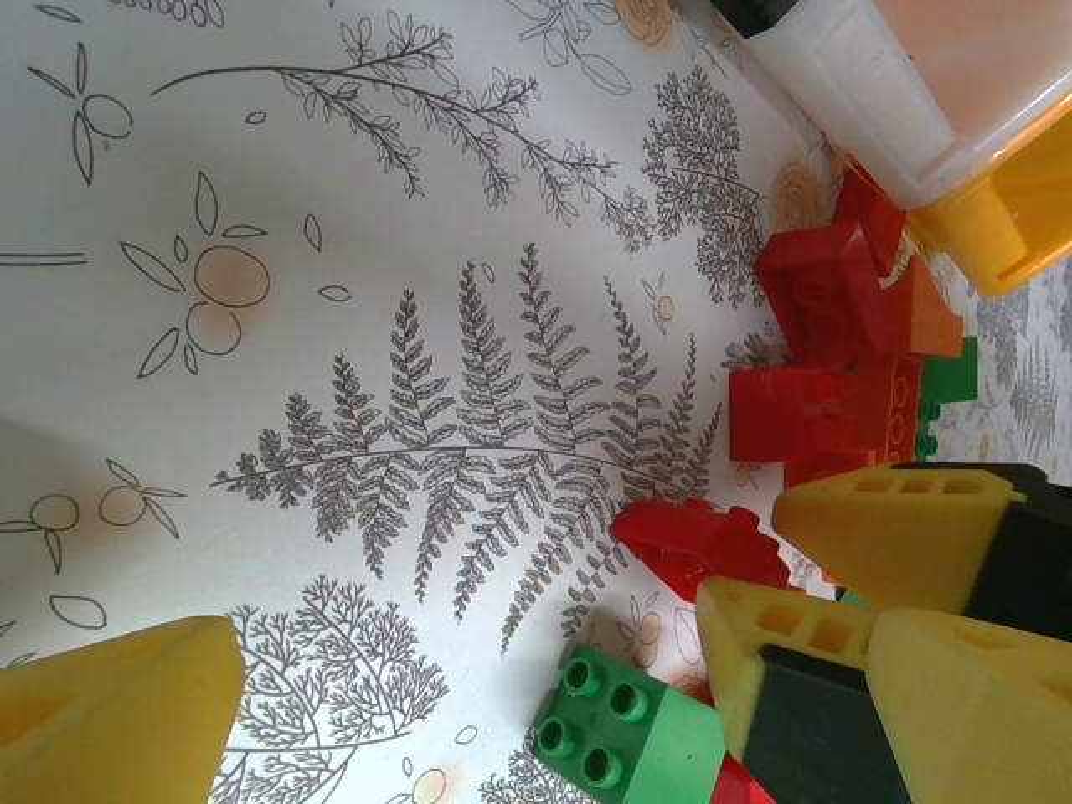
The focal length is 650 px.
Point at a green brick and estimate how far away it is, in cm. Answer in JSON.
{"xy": [620, 732], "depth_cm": 16.0}
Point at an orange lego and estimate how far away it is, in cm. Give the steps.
Pixel: (925, 327)
Endpoints: (916, 257), (929, 355)
Apparent size = sqrt((929 - 916)**2 + (355 - 257)**2) = 99 px
True size ~ 4.1 cm
Depth = focal length * true size / apparent size = 650 * 4.1 / 99 = 26.9 cm
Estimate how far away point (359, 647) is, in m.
0.14
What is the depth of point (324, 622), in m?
0.13
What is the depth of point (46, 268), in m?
0.10
